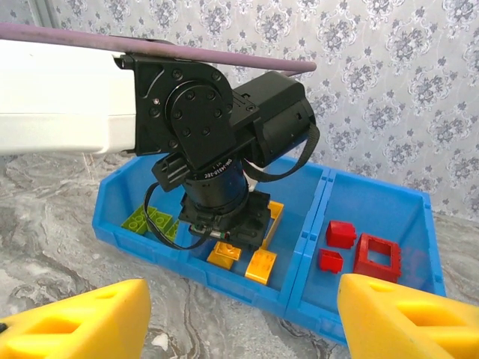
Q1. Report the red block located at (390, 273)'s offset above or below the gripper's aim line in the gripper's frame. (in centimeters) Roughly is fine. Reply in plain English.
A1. The up/down move of the end effector in its own frame that lines it up with the red block located at (390, 273) is 23 cm down.

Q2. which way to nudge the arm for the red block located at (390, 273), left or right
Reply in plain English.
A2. Relative to my fingers, the red block located at (390, 273) is on my right.

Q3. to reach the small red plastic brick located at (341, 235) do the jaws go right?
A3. Yes

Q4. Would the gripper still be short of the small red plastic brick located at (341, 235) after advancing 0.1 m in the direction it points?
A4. Yes

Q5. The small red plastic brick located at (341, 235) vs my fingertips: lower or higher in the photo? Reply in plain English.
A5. The small red plastic brick located at (341, 235) is higher in the photo.

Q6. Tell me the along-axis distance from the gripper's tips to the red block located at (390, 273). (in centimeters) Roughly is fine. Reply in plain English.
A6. The fingertips would draw even with the red block located at (390, 273) after a forward move of 26 cm.

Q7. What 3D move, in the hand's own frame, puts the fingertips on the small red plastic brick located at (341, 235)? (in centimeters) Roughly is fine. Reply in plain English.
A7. Using the gripper's own axes, the move from the fingertips to the small red plastic brick located at (341, 235) is 17 cm to the right, 21 cm down and 32 cm forward.

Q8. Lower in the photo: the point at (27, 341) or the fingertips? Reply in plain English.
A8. The point at (27, 341) is lower in the photo.

